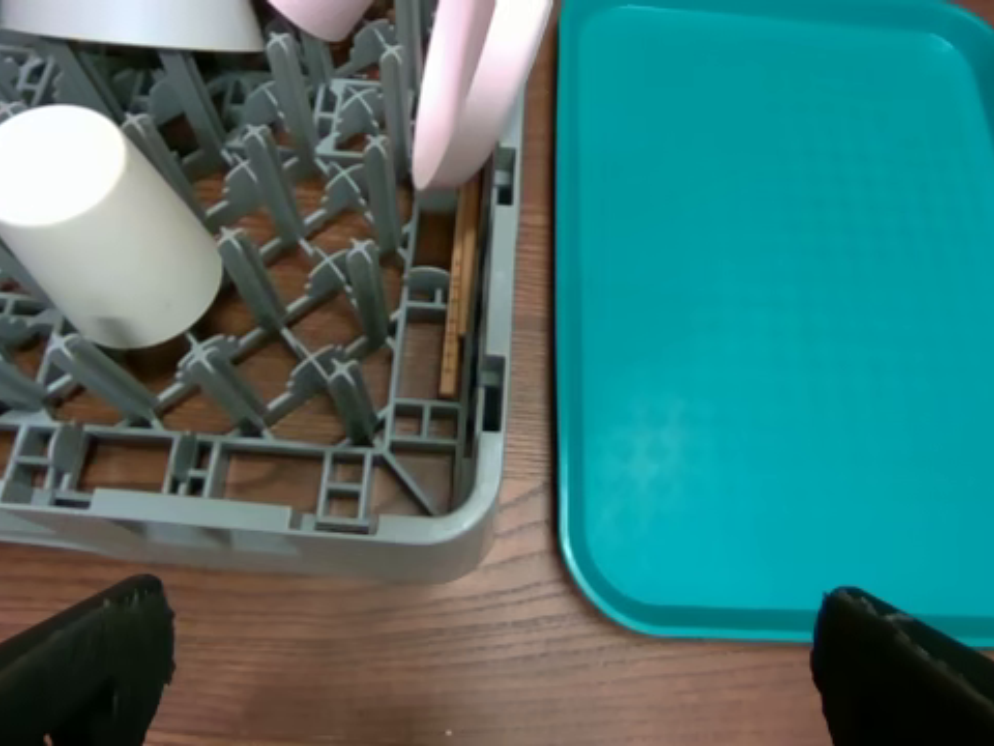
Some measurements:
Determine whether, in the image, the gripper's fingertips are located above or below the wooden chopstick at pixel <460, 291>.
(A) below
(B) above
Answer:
A
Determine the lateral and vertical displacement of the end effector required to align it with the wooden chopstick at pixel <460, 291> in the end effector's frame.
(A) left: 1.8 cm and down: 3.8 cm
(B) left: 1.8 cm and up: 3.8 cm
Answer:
A
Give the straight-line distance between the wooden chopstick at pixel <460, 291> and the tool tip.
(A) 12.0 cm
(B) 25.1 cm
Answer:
B
